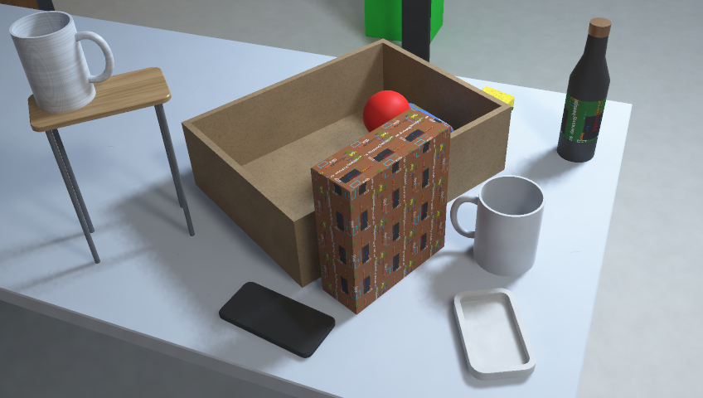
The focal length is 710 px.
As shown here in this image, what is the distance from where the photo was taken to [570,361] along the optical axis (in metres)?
0.853

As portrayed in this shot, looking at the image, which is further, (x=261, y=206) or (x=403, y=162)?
(x=261, y=206)

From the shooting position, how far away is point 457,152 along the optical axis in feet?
3.405

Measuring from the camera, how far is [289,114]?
3.902 ft

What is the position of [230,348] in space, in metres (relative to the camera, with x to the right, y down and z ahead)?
(-0.151, 0.187, 0.889)

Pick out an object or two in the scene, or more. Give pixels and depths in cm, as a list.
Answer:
- bottle [586, 97]: 107.5 cm
- mug [57, 60]: 84.2 cm
- box [381, 207]: 85.2 cm

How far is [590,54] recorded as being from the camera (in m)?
1.047

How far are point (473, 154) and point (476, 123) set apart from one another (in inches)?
2.10

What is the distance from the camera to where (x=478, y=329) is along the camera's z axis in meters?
0.892

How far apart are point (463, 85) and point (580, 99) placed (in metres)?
0.178

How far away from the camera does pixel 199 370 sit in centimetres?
178.2

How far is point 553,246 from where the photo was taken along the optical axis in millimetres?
1005

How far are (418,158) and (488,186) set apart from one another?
146 millimetres

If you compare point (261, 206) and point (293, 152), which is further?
point (293, 152)

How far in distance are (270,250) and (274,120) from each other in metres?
0.268

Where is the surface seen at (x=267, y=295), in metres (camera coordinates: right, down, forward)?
(-0.112, 0.128, 0.945)

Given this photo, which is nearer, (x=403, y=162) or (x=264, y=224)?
(x=403, y=162)

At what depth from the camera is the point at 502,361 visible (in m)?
0.853
